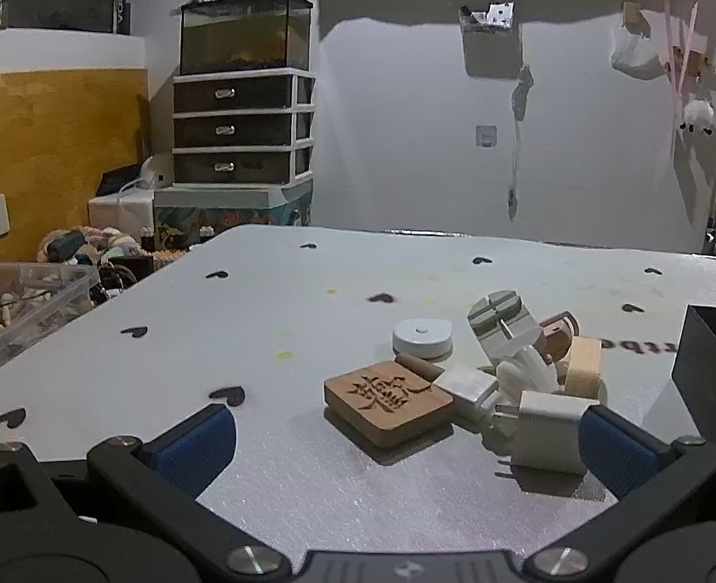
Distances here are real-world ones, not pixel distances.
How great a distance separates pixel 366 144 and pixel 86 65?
0.806 meters

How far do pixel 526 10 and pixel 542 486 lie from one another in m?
1.237

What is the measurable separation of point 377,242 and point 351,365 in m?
0.369

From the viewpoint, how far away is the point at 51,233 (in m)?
1.068

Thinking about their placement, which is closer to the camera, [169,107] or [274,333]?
[274,333]

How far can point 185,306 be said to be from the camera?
1.799 ft

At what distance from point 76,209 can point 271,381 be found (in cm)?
106.6

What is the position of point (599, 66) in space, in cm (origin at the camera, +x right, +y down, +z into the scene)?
(61.0, -58.3, 114.7)

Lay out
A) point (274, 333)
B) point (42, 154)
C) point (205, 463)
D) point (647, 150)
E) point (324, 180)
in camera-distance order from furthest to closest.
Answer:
point (324, 180)
point (647, 150)
point (42, 154)
point (274, 333)
point (205, 463)

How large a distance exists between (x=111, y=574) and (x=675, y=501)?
83 millimetres

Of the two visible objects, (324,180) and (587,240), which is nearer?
(587,240)

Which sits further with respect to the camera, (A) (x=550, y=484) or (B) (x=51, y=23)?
(B) (x=51, y=23)

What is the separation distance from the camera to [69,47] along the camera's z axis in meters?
1.081

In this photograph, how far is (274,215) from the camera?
118.8 centimetres

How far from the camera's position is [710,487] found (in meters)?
0.072

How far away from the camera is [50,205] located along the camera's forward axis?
1100 mm

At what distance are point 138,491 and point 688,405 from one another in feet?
1.312

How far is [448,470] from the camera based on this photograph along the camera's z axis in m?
0.305

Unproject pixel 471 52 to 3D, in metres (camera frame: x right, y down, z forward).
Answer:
(0.281, -0.615, 1.218)

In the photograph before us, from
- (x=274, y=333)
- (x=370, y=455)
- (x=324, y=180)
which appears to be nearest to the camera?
(x=370, y=455)

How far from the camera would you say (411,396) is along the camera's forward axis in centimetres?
35.1

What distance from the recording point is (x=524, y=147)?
127.4 cm

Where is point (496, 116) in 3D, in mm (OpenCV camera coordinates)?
(352, -455, 1264)
